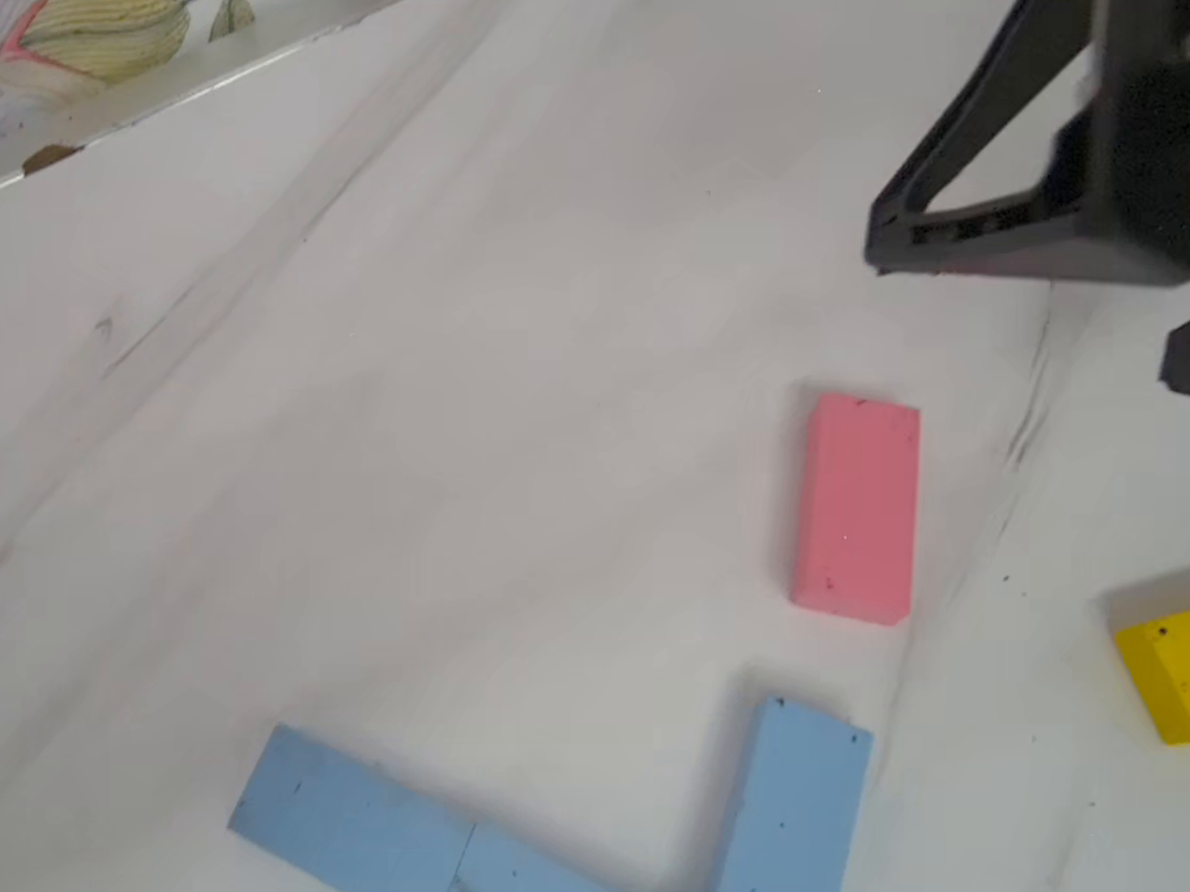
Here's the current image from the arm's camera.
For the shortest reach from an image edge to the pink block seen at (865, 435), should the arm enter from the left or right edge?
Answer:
right
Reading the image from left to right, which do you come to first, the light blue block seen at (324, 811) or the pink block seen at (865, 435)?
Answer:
the light blue block
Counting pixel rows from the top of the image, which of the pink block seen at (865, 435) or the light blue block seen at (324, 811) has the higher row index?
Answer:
the light blue block
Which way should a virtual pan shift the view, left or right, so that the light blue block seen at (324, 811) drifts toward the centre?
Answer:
left
